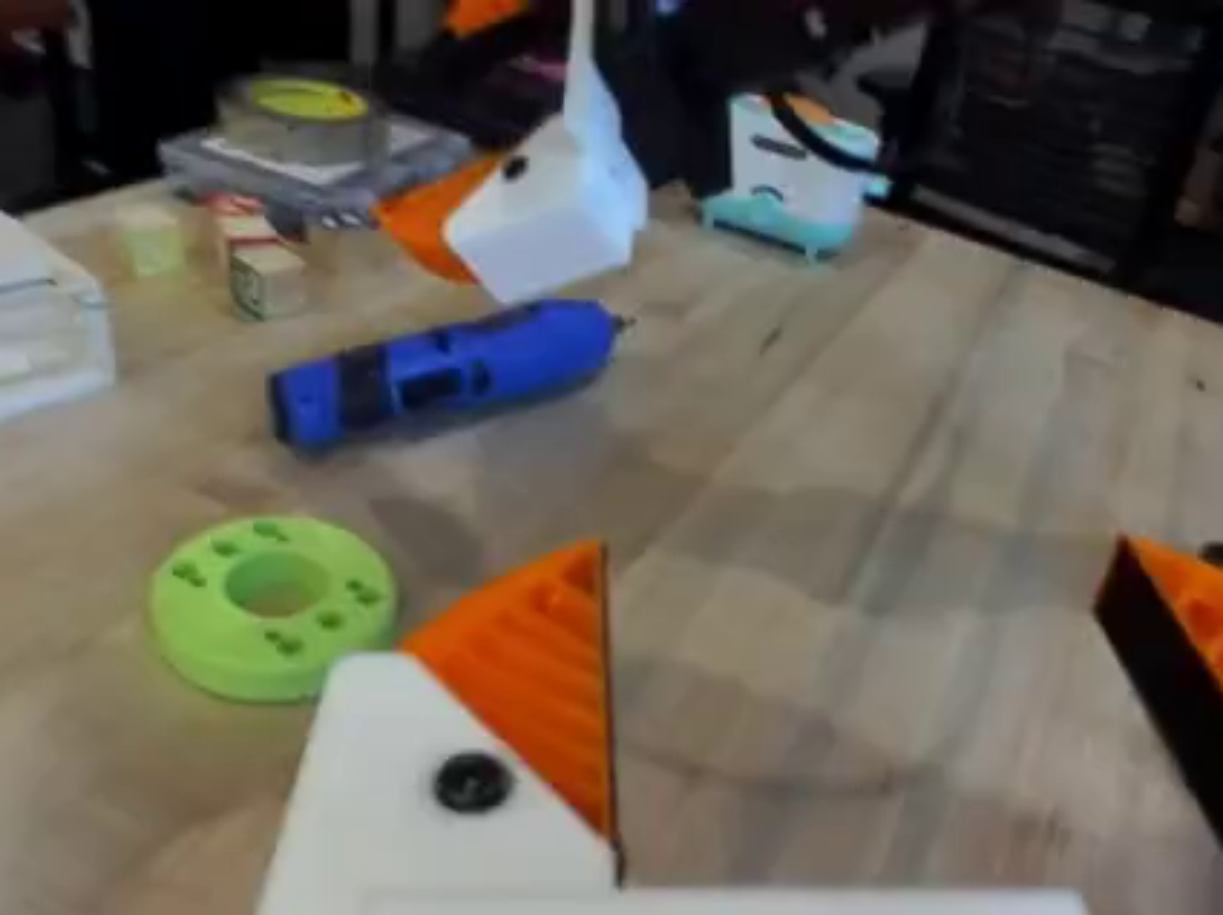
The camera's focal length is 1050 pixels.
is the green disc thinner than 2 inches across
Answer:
No.
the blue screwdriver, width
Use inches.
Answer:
1.7 inches.
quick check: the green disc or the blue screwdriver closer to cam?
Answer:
The green disc.
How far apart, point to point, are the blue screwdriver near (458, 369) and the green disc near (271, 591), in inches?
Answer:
6.3 inches.
